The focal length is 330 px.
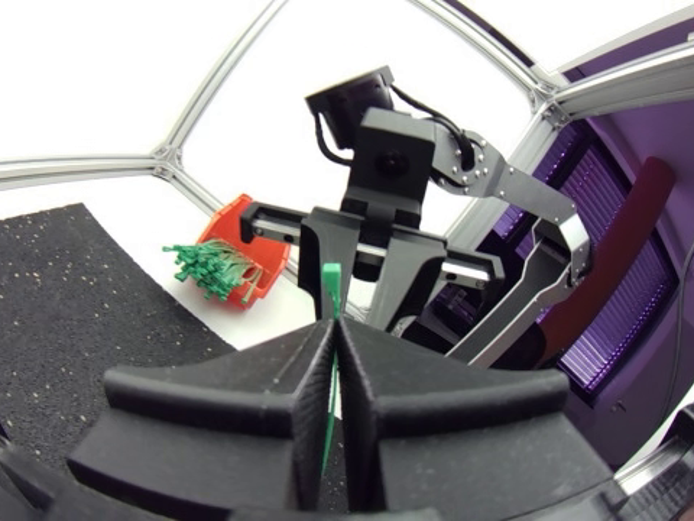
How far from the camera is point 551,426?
3.5 cm

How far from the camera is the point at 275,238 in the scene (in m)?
0.199

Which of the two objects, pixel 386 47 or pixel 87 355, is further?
pixel 386 47

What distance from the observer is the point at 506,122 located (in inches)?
27.19

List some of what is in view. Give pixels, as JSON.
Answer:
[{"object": "green cable tie", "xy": [331, 291]}]

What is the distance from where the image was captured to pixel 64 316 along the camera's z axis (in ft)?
0.858

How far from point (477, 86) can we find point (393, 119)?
675mm

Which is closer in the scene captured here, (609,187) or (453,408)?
(453,408)

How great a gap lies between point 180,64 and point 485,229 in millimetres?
805

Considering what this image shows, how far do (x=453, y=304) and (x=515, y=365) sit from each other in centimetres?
62.6

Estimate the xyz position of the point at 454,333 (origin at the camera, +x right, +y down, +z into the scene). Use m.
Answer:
(0.536, 0.369, 1.549)

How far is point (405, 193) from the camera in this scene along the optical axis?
0.617ft

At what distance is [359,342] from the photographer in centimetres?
7.5

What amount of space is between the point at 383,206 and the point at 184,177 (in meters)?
0.740

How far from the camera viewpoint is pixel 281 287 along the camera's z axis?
73.6 cm

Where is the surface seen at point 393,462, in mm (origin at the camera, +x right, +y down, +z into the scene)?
(6, 24, 33)

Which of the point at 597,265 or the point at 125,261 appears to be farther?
the point at 597,265

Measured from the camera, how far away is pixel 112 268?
0.379 metres
